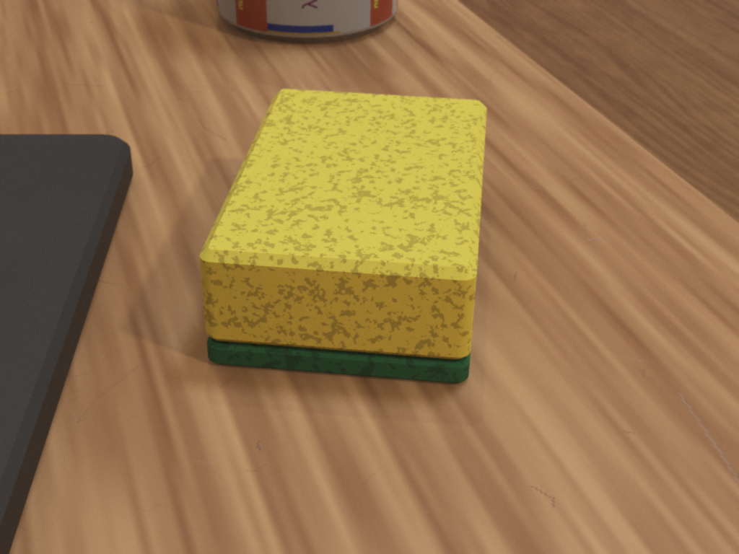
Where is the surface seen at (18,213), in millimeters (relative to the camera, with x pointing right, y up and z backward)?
(-92, 16, -284)

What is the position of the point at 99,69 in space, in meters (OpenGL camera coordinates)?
(-0.099, 0.076, -0.399)

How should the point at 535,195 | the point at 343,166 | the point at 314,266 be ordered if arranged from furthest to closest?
the point at 535,195
the point at 343,166
the point at 314,266

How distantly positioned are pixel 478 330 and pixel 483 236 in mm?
45

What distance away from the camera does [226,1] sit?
0.43 meters

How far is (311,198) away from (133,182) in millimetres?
91

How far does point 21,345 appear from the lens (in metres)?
0.24

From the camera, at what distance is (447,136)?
284 millimetres

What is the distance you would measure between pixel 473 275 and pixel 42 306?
0.10m

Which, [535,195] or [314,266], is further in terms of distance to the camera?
[535,195]

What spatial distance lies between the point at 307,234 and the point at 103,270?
7.0 cm

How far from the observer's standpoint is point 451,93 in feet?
1.26

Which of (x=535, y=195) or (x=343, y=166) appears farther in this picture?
(x=535, y=195)

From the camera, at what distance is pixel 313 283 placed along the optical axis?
23.5 centimetres

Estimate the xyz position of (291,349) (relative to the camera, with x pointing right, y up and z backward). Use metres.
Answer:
(-0.018, -0.016, -0.246)

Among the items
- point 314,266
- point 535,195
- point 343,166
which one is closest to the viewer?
point 314,266

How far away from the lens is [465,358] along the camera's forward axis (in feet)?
0.80

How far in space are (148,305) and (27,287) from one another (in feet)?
0.10

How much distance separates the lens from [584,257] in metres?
0.29

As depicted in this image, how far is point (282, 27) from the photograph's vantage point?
1.367 ft

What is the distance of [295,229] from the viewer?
0.797 ft

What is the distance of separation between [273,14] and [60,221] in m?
0.16
